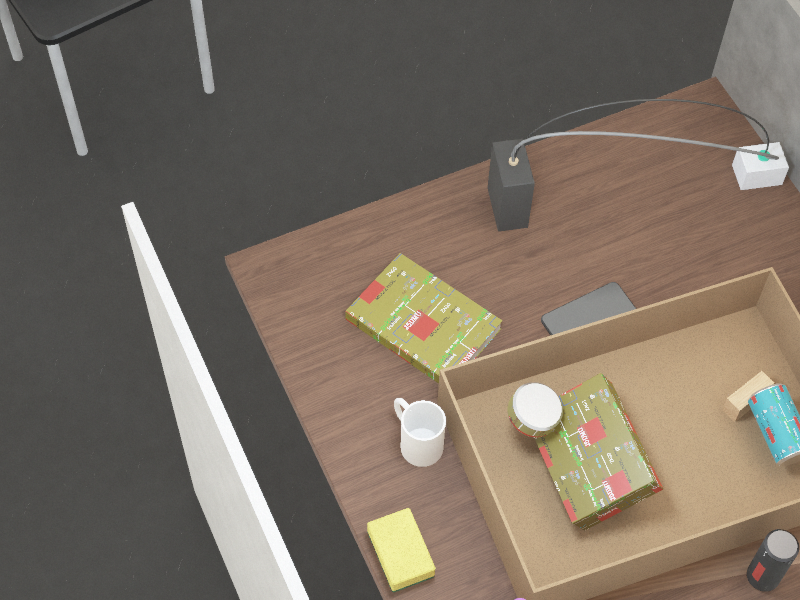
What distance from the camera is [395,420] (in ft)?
8.210

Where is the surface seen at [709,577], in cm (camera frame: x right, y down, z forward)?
(49.0, 43.9, 236.5)

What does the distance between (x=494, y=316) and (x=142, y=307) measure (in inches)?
52.83

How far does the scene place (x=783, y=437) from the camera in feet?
7.869

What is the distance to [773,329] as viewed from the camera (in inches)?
101.64

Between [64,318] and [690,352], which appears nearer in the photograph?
[690,352]

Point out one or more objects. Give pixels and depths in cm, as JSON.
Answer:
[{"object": "phone", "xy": [588, 309], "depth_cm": 261.0}, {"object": "book", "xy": [422, 318], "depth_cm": 257.2}]

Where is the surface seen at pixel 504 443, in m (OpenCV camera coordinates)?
(0.173, 0.238, 2.479)

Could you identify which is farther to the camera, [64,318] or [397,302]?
[64,318]

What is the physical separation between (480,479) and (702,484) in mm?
379

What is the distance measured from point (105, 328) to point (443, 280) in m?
1.264

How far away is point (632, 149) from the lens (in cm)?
280.2

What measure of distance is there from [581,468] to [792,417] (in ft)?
1.163

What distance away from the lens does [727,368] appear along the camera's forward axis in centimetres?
255.8

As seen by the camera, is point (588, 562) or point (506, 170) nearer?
point (588, 562)

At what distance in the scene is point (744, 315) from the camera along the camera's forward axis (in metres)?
2.613

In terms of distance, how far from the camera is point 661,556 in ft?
7.518

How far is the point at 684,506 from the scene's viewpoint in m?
2.425
